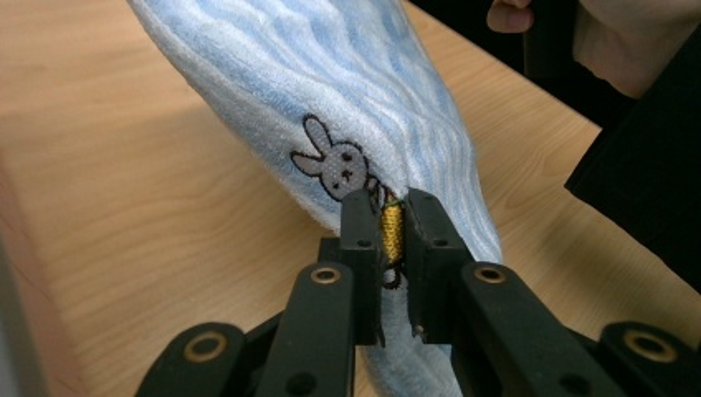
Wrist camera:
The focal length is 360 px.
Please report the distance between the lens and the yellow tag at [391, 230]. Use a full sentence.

In camera coordinates, the yellow tag at [391, 230] has a depth of 10.2 cm.

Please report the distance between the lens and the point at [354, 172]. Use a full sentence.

In camera coordinates, the point at [354, 172] has a depth of 11.1 cm.

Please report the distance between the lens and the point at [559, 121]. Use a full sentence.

In camera coordinates, the point at [559, 121] has a depth of 34.3 cm.

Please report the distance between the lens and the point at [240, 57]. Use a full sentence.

In camera coordinates, the point at [240, 57] has a depth of 11.0 cm.

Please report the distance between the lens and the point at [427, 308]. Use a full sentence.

In camera coordinates, the point at [427, 308] has a depth of 8.1 cm.

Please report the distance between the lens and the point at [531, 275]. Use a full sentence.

In camera coordinates, the point at [531, 275] has a depth of 22.4 cm.

